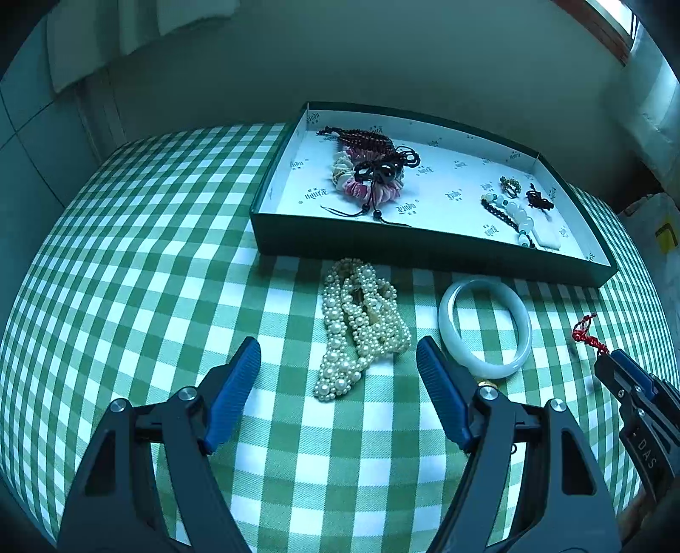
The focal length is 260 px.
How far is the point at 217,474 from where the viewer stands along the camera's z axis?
0.088 meters

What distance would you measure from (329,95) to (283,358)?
0.448 m

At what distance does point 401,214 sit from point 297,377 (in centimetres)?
14.0

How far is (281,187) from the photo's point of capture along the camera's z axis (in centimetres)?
19.6

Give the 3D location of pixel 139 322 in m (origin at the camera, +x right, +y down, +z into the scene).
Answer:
(-0.125, 0.029, 0.128)

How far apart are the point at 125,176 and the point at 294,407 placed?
12.71 inches

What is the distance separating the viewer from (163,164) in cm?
23.4

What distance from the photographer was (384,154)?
21.6cm

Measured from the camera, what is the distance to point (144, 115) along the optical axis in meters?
0.362

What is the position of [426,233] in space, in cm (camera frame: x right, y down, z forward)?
(4.8, -2.4, 13.8)

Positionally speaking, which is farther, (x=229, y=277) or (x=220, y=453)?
(x=229, y=277)

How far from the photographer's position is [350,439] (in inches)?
4.18

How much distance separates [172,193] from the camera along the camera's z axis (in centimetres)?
20.1

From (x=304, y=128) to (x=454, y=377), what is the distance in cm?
28.1

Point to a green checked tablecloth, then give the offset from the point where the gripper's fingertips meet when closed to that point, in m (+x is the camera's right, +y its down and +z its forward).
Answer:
(128, 255), offset (-0.164, -0.051, 0.026)

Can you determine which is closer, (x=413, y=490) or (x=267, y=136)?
(x=413, y=490)

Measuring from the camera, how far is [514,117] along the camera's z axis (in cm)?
36.5

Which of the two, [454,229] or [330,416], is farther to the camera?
[454,229]
